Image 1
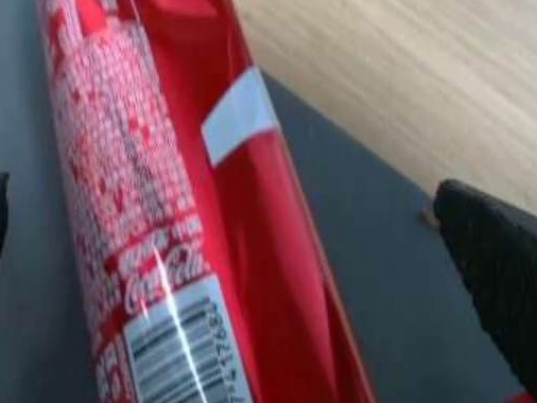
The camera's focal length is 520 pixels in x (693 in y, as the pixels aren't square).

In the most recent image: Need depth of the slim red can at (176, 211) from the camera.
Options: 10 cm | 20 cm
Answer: 10 cm
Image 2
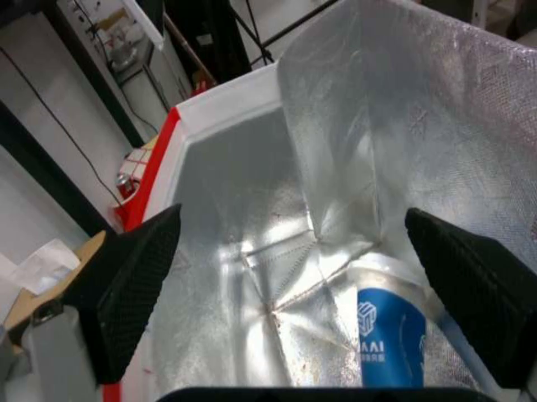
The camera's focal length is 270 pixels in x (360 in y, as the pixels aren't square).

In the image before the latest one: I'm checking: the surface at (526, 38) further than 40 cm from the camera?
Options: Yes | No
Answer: No
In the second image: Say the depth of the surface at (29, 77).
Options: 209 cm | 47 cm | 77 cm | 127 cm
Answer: 77 cm
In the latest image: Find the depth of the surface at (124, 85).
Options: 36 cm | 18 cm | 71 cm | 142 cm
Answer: 142 cm
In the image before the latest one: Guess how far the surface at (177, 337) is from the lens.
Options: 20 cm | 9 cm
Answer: 9 cm
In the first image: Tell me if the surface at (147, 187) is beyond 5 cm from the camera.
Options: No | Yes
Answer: Yes
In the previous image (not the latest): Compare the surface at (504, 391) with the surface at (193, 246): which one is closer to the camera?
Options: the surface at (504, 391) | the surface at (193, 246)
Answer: the surface at (193, 246)
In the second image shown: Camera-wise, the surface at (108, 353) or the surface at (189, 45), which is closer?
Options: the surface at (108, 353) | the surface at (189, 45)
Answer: the surface at (108, 353)
